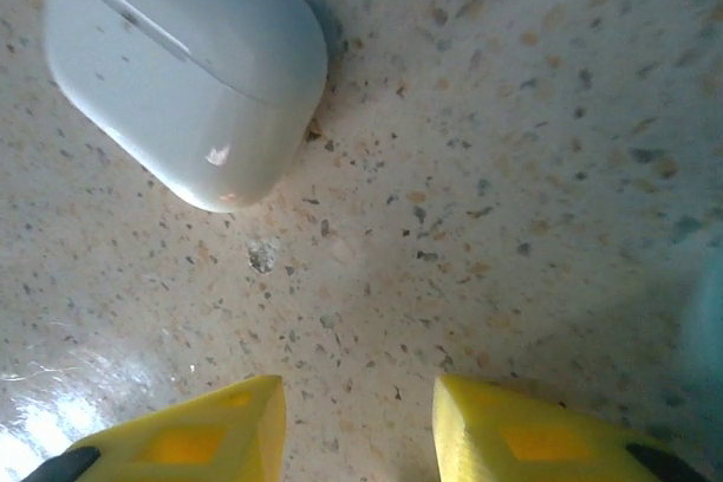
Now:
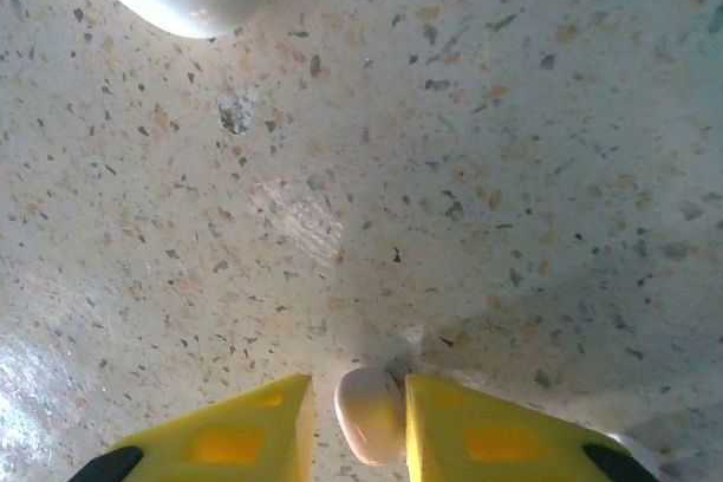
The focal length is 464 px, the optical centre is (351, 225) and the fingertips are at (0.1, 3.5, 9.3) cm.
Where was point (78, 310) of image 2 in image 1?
[137, 392]
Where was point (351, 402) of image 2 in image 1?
out of view
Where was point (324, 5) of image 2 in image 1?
[331, 181]
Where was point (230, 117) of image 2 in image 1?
[258, 259]
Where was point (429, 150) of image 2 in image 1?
[422, 309]
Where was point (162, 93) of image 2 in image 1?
[204, 233]
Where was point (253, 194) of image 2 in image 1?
[275, 323]
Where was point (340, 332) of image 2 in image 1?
[350, 452]
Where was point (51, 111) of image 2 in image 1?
[122, 235]
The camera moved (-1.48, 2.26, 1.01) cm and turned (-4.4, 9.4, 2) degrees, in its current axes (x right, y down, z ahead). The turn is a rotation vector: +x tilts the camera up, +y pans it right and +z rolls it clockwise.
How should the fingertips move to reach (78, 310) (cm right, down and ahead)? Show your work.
Match in image 1: (137, 392)
Lens distortion: small
Corrected for the turn = (137, 392) rotated by (4.4, -9.4, -2) degrees = (50, 375)
Disparity in y = 375 - 310 = 65 px
Pixels from centre = 375 - 225 = 150 px
Depth = (focal length * move down - pixels from centre * move ahead) / disparity = (464 * 2.26 - 150 * 1.01) / 65 = (1048.64 - 151.5) / 65 = 897.14 / 65 = 13.8 cm
Right of the camera = (x - centre x) * depth / focal length = (78 - 351) * 13.8 / 464 = -8.1 cm
Down from the camera = (y - centre y) * depth / focal length = (310 - 225) * 13.8 / 464 = 2.5 cm
From the fingertips = (right, down, depth) - fingertips = (-8.1, 2.5, 13.8) - (0.1, 3.5, 9.3) = (-8.2, -1.0, 4.5) cm
If I closed now, would that point be between the fingertips? no
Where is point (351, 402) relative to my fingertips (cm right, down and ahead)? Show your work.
Match in image 1: out of view, so can't triangulate
Estimated depth ~ 9.8 cm
Right of the camera = (x - centre x) * depth / focal length = (351 - 351) * 9.8 / 464 = 0.0 cm
Down from the camera = (y - centre y) * depth / focal length = (402 - 225) * 9.8 / 464 = 3.7 cm
From the fingertips = (right, down, depth) - fingertips = (0.0, 3.7, 9.8) - (0.1, 3.5, 9.3) = (-0.1, 0.2, 0.5) cm
If I closed now, would that point be between the fingertips? yes
